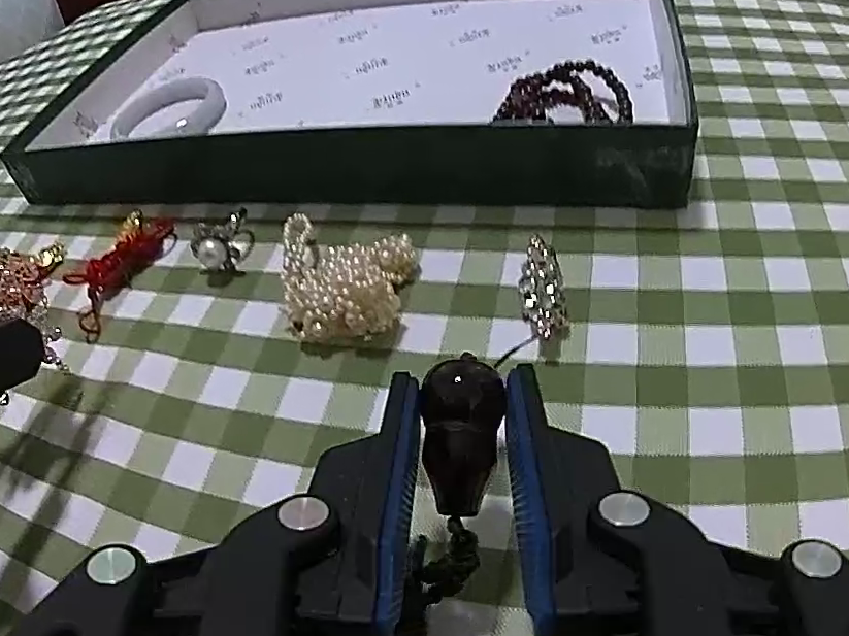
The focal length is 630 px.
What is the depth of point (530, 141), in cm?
20.6
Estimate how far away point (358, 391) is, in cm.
17.7
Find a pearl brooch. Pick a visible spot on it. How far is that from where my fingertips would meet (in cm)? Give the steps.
Where the fingertips would meet: at (464, 411), depth ~ 12.9 cm
Pearl brooch: at (335, 290), depth ~ 18.6 cm
Forward = object depth - fingertip depth = 18.6 - 12.9 = 5.7 cm
Right of the fingertips ~ -3.8 cm
Down from the fingertips ~ -2.1 cm
Straight-line distance = sqrt(forward**2 + right**2 + down**2) = sqrt(5.7**2 + (-3.8)**2 + (-2.1)**2) = 7.2 cm
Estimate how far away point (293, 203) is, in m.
0.25
